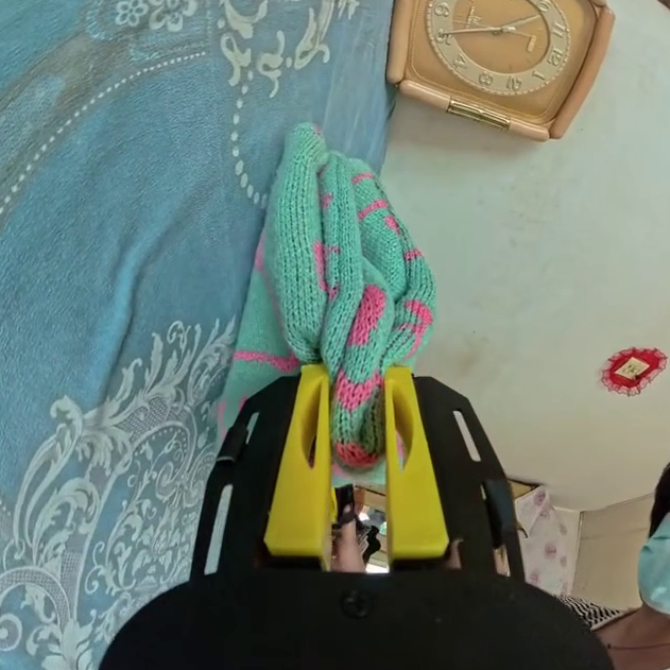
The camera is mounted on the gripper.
Could you estimate how far the point at [126, 382] is from the camera?
It's 6.6 inches away.
how much further back is the point at [158, 458] compared to the point at [292, 497]
Around 5.9 inches deeper.
How far back from the lens is the point at [491, 189]?
Roughly 24.7 inches.
Which is closer to the camera if you compare the point at [480, 364] and the point at [168, 223]?
The point at [168, 223], by the look of it.
I'd like the distance from the camera to the point at [551, 394].
43.0 inches or so.
